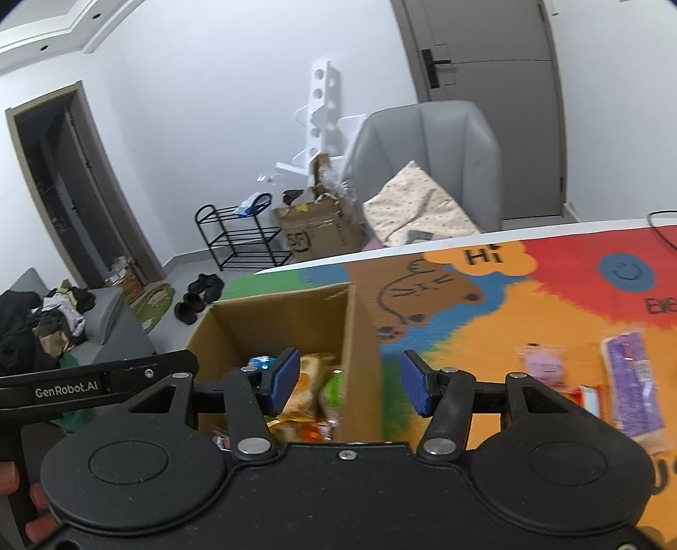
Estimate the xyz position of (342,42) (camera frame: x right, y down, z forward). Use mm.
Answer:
(-26, -1333, 1425)

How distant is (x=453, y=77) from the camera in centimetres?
142.8

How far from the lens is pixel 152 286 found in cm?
254.5

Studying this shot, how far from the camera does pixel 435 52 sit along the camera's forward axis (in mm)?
1362

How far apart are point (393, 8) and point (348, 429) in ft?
6.276

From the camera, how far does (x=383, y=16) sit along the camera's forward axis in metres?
1.290

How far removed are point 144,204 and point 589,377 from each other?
9.888 ft

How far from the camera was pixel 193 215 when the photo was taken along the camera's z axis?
235.1 cm

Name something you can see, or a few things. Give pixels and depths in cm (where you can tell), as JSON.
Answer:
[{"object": "pink packet", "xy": [542, 364], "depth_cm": 23.4}, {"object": "purple packet", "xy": [633, 383]}, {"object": "cracker pack", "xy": [307, 387], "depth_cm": 27.1}]

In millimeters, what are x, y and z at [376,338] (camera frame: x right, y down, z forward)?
(27, 55, 286)

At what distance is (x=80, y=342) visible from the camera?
1212 mm

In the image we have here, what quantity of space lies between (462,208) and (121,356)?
5.445ft

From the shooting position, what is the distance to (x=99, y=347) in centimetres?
115.7

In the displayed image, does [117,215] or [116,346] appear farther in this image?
[117,215]

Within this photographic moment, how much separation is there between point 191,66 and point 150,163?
896 millimetres

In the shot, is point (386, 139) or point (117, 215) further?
point (117, 215)

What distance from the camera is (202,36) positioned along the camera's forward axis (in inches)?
57.15

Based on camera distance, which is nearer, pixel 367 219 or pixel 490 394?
pixel 490 394
